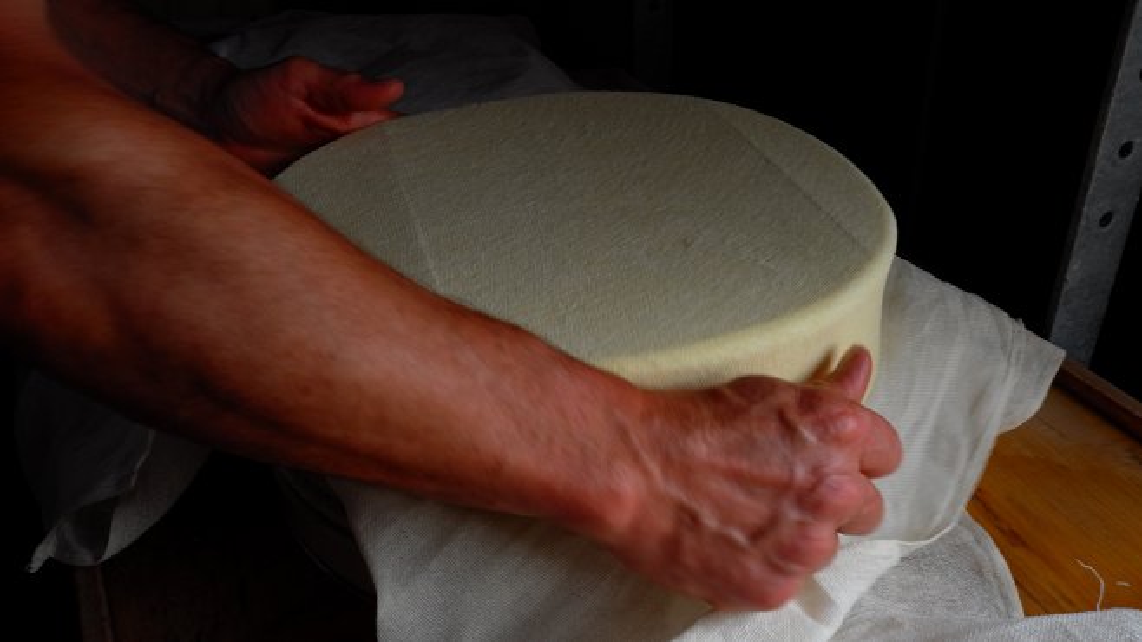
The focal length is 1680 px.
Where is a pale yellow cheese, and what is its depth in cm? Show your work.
Position in the image: (622, 228)
Opposite edges: (288, 170), (882, 275)
Apparent span = √((882 - 288)² + (275 - 170)²) = 603 px
Physical span ≈ 31.0 cm
Depth = focal length · physical span / apparent span = 1680 · 31.0 / 603 = 86.4 cm
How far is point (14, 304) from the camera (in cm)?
72.5
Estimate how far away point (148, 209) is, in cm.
72.5
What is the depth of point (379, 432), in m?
0.742
